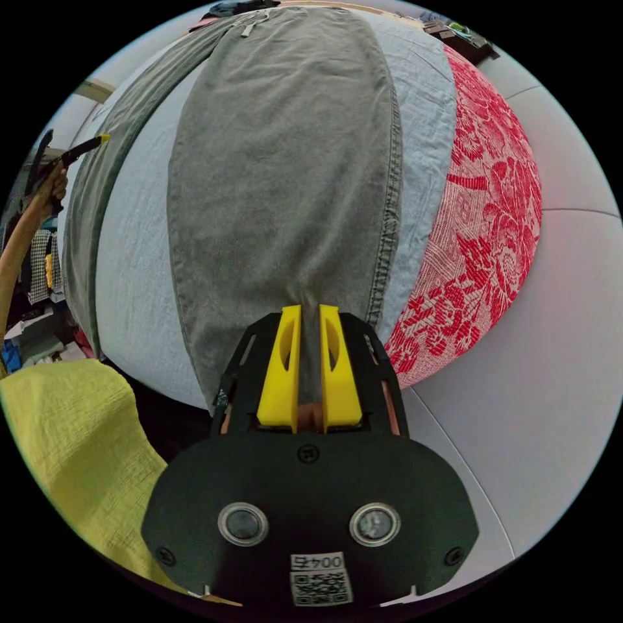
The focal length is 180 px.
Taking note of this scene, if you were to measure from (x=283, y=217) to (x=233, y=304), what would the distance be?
0.438 ft

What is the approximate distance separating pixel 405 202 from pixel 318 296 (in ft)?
0.60

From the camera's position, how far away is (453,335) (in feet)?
0.87

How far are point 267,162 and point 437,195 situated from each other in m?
0.25

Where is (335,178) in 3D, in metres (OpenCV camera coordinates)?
(0.029, -0.180, 0.195)

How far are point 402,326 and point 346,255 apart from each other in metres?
0.14

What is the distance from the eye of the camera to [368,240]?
21.4 centimetres

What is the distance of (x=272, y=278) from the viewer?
22.8cm

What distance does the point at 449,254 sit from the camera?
0.23 meters

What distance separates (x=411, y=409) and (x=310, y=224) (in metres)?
0.76

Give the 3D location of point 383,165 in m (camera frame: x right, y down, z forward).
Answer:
(0.097, -0.206, 0.183)

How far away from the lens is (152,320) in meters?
0.24

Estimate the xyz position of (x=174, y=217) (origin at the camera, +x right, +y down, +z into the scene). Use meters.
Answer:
(-0.205, -0.148, 0.199)

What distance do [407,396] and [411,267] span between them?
658 millimetres

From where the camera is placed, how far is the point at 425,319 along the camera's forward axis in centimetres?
25.6

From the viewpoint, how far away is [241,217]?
8.14 inches

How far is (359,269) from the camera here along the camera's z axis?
22.4 cm

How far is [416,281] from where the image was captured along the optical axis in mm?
240
